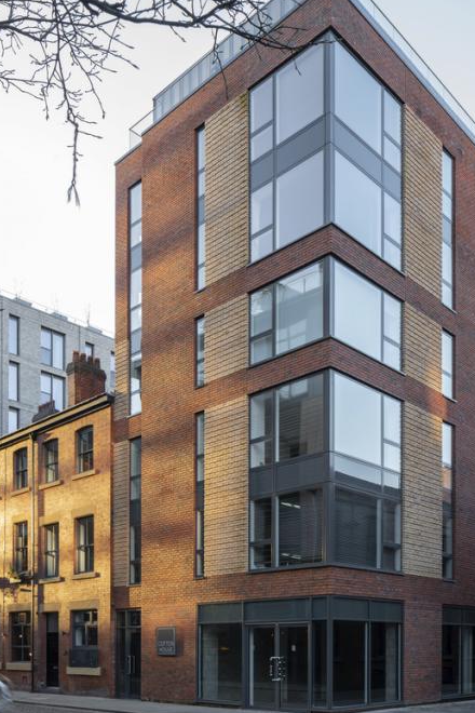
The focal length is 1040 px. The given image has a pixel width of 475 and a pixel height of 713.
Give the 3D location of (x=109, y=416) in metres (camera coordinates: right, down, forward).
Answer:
(-3.94, 1.84, 31.90)

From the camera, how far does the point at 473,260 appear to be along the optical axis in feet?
103

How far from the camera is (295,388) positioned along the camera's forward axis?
24.7m

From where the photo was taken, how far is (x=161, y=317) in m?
29.9

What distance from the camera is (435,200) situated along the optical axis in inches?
1145

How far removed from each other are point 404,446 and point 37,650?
1550cm

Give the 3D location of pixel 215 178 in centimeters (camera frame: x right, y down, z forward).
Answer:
(-61, -489, 2830)

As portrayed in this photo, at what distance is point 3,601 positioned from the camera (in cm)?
3731

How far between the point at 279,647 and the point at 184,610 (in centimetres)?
412

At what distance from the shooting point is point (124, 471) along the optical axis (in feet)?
102

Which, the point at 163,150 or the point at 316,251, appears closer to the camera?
the point at 316,251

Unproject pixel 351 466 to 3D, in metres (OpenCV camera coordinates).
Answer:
(2.64, 2.53, 24.25)

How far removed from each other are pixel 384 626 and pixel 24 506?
15.8 metres

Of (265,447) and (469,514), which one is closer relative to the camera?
(265,447)

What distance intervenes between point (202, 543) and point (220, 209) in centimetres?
893

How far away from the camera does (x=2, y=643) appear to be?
37.0 meters

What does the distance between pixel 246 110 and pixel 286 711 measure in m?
15.0

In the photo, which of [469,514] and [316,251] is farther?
[469,514]

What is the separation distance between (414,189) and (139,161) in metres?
9.15

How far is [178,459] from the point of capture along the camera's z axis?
28486 mm

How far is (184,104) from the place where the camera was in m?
30.2
